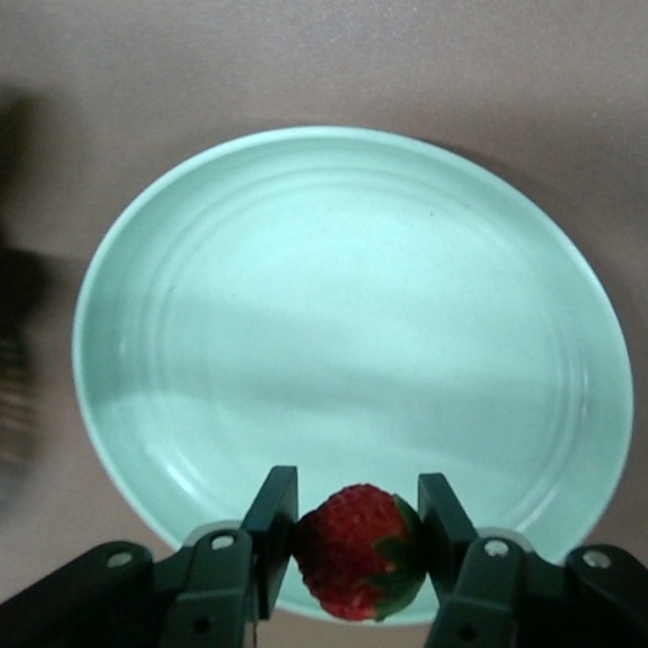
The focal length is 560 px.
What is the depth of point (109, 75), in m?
0.189
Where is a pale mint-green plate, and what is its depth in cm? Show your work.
Pixel: (331, 302)
Edges: (75, 328), (625, 351)
Size in pixels = sqrt((625 - 75)^2 + (351 - 328)^2) = 550 px
Actual size: about 18.7 cm
Distance = focal length * actual size / size in pixels = 560 * 18.7 / 550 = 19.0 cm
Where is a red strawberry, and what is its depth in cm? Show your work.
Pixel: (357, 551)
Edges: (333, 496), (394, 611)
Size in pixels = sqrt((394 - 333)^2 + (611 - 496)^2) = 130 px
Actual size: about 3.1 cm
Distance = focal length * actual size / size in pixels = 560 * 3.1 / 130 = 13.4 cm
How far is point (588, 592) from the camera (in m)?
0.101
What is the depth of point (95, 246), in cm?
21.5
